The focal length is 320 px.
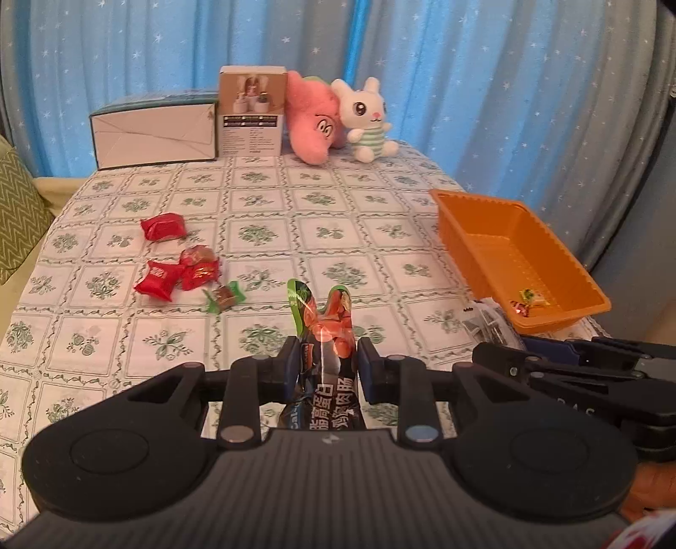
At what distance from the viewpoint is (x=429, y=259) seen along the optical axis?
43.8cm

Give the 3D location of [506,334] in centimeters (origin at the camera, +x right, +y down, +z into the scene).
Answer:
(11.8, 4.5, 18.4)

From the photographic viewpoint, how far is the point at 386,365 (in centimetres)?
10.4

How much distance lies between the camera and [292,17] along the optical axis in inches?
25.42

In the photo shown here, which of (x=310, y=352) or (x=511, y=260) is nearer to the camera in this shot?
(x=310, y=352)

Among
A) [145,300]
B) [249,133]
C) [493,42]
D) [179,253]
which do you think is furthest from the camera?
[493,42]

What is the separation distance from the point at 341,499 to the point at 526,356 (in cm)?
15.4

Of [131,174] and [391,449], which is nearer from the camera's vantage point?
[391,449]

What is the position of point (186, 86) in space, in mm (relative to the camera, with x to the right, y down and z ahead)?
(-440, -552, 778)

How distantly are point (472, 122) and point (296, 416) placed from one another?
3.342 feet

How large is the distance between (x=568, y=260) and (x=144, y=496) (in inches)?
21.28

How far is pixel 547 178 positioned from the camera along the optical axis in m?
0.97

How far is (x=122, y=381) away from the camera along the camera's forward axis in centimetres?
23.5

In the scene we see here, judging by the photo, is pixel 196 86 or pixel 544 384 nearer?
pixel 544 384

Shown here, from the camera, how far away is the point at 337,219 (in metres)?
0.48

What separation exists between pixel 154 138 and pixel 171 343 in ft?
1.49

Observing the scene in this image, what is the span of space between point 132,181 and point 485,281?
1.982 ft

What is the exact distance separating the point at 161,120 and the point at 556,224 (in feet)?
4.43

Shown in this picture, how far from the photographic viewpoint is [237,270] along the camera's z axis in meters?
0.37

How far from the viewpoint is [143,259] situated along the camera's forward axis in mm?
359

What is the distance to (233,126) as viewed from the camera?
0.58m

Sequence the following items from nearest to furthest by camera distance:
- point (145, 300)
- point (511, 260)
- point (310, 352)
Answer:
1. point (310, 352)
2. point (145, 300)
3. point (511, 260)

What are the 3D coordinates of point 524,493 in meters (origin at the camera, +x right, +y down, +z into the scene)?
(0.035, 0.041, 0.037)
